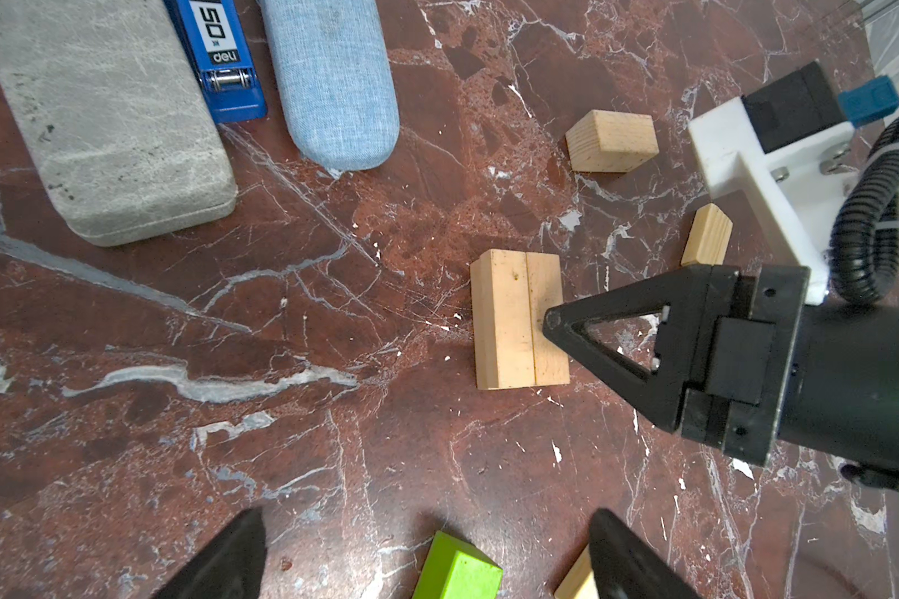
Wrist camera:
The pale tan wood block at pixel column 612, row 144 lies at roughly 26.8 cm from the camera.
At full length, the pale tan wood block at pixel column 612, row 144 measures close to 6.8 cm.
